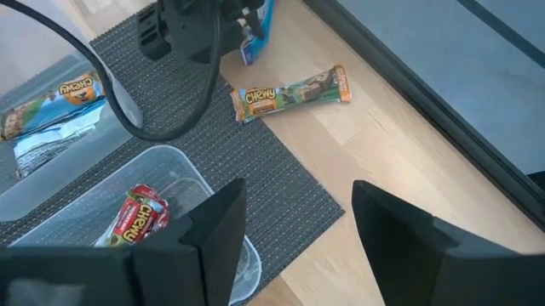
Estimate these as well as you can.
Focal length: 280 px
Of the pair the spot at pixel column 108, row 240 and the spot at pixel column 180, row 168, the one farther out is the spot at pixel column 180, row 168.
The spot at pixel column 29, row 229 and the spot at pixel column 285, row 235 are 27 centimetres apart.
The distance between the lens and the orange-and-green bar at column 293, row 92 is 31 centimetres.
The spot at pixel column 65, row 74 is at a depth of 33 centimetres.
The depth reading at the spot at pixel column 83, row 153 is 27 centimetres.
